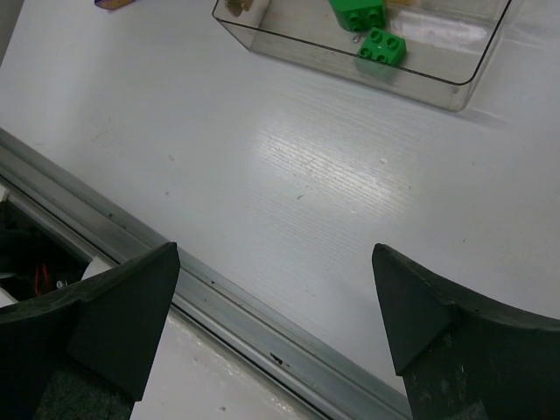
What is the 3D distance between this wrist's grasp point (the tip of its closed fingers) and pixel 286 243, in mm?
183

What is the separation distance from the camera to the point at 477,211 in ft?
0.89

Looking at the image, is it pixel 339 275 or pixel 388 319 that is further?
pixel 339 275

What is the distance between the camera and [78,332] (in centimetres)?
8.0

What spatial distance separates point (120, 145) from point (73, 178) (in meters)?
0.09

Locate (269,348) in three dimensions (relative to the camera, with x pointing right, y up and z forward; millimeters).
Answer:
(-19, -140, 340)

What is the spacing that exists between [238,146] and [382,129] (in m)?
0.15

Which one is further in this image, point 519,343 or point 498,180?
point 498,180

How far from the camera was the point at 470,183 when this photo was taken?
10.83 inches

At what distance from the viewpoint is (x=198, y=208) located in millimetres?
374

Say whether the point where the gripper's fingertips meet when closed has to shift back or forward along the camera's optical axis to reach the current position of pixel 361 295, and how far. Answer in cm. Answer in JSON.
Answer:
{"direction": "forward", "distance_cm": 15.1}

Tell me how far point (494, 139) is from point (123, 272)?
0.923 ft

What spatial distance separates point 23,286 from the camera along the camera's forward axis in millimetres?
467

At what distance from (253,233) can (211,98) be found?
158 mm

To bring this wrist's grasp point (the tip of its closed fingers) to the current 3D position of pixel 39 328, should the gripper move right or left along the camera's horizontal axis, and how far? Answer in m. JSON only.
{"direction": "left", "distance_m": 0.043}

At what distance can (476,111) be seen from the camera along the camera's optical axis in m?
0.28

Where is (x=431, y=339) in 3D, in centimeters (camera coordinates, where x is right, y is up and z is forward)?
(3.7, -3.4, 8.9)

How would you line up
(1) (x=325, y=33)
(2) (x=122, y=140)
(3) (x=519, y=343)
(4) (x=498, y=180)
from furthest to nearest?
(2) (x=122, y=140) → (1) (x=325, y=33) → (4) (x=498, y=180) → (3) (x=519, y=343)

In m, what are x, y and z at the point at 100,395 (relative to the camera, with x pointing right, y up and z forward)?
(-0.049, -0.049, 0.089)

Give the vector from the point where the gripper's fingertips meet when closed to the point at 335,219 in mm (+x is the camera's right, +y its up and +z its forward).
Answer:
(50, 9, 166)

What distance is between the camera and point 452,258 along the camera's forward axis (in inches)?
10.85

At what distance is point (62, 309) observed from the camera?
3.02 inches

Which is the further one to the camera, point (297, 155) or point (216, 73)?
point (216, 73)

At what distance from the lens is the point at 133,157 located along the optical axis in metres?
0.42

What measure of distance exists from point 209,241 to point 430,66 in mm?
269

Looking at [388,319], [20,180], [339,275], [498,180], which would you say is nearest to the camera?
[388,319]

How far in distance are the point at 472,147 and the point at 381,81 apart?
0.302ft
